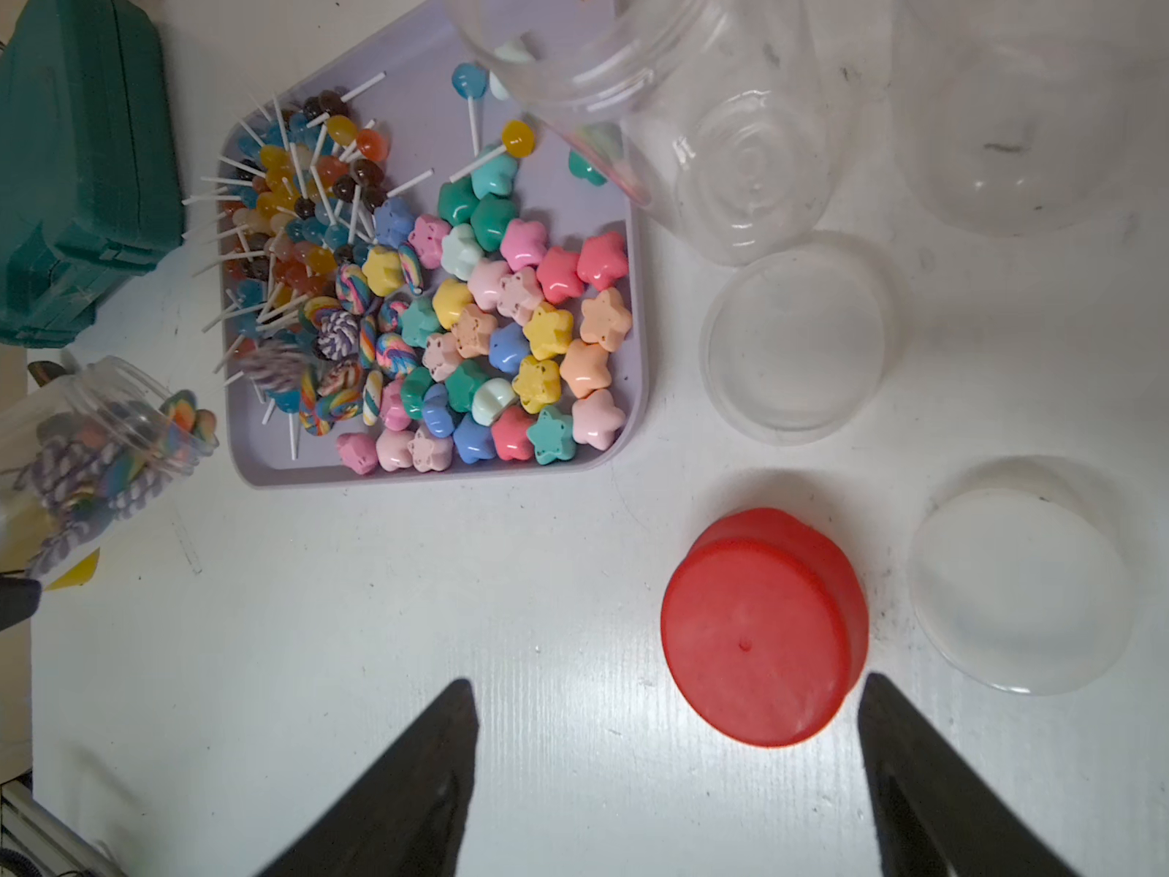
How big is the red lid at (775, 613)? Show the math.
Physical span ≈ 7.1 cm
Edges: (703, 717), (827, 539)
Apparent span = √((827 − 703)² + (717 − 539)²) = 217 px
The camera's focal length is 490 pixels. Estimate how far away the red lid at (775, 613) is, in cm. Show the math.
Distance from the camera = focal length × physical span / apparent span = 490 × 7.1 / 217 = 16.0 cm
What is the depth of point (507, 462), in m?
0.234
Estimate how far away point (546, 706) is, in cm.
23.2
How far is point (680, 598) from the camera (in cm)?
17.0
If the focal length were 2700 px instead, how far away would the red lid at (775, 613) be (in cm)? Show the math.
Distance from the camera = focal length × physical span / apparent span = 2700 × 7.1 / 217 = 88.3 cm
